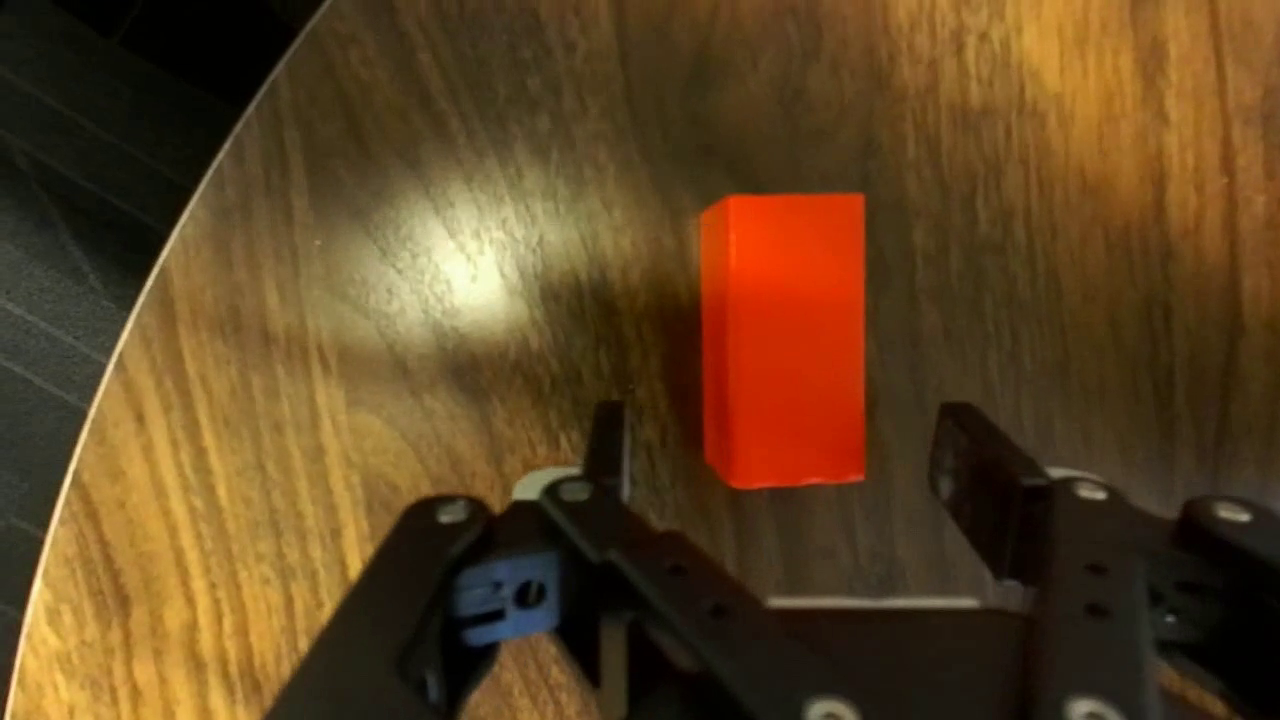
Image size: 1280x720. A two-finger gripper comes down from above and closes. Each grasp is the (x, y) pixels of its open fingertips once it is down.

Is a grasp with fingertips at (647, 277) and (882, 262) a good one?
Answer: Yes

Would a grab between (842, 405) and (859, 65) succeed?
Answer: No

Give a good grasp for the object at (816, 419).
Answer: [[657, 340], [873, 336]]

